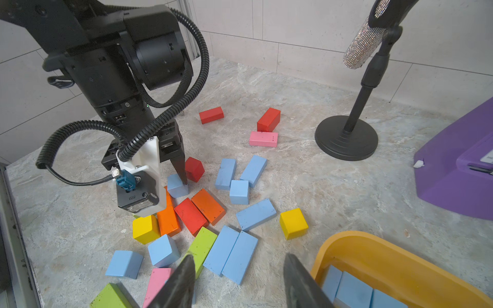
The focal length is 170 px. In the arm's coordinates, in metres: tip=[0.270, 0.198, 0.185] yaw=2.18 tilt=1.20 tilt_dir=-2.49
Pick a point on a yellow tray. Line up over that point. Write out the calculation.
Yellow tray: pixel (347, 236)
Spot straight below the gripper: (255, 300)
Error right in the image ≈ 0.111 m
Error up in the image ≈ 0.048 m
Image right, in the arm's axes = (cos(yaw), sin(yaw)) = (cos(2.18), sin(2.18)) = (-0.572, 0.820)
Image up, in the arm's axes = (-sin(yaw), cos(yaw)) = (-0.820, -0.572)
Move = error right × image right + error up × image up = 0.111 × (-0.572, 0.820) + 0.048 × (-0.820, -0.572) = (-0.103, 0.064) m
Goal = tip + move = (0.270, 0.198) + (-0.103, 0.064) = (0.167, 0.262) m
Distance to move = √((-0.103)² + 0.064²) = 0.121 m
Lined up before the move (within 0.02 m)? 0.121 ≥ 0.02, so no
